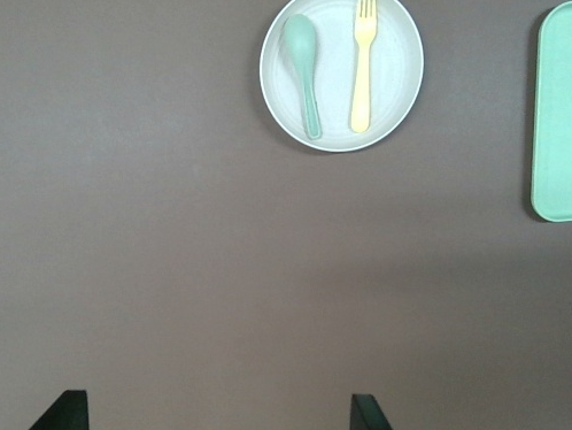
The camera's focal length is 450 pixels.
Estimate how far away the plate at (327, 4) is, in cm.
56.0
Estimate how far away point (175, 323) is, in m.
0.642
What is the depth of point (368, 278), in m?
0.615
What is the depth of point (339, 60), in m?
0.561
